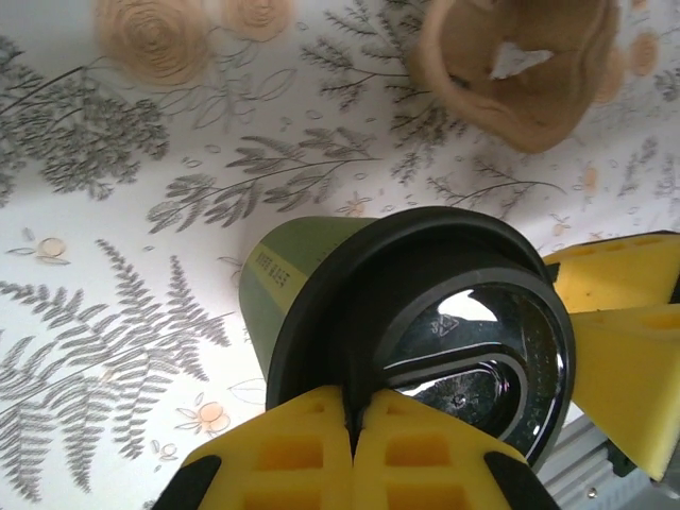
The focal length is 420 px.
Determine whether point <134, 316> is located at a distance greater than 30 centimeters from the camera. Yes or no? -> No
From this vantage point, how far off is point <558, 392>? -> 11.2 centimeters
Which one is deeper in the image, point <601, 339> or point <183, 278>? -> Point <183, 278>
